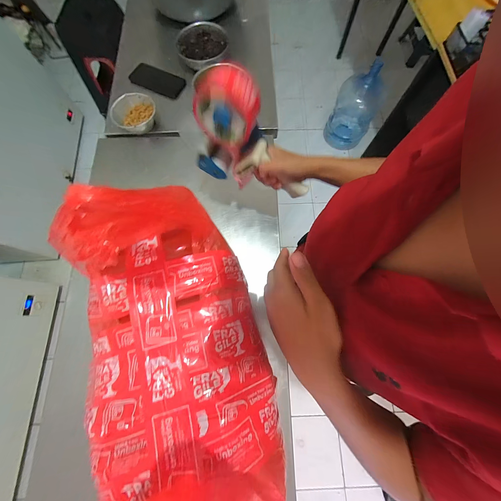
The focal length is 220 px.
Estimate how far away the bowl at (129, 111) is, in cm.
60.0
